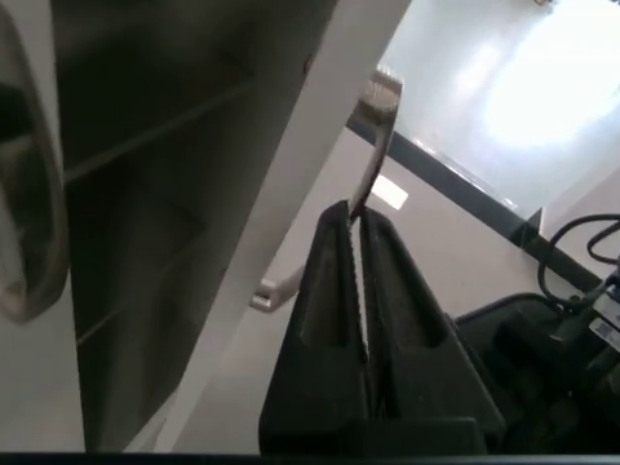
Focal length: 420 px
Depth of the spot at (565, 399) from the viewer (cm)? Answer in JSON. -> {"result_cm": 26.7}
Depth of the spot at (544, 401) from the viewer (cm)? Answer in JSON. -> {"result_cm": 26.9}
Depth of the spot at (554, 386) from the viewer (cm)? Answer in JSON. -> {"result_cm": 27.3}
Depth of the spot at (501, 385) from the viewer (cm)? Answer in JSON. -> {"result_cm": 28.3}
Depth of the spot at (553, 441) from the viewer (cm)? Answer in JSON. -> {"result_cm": 25.6}
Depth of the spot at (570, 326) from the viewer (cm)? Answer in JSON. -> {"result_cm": 28.2}
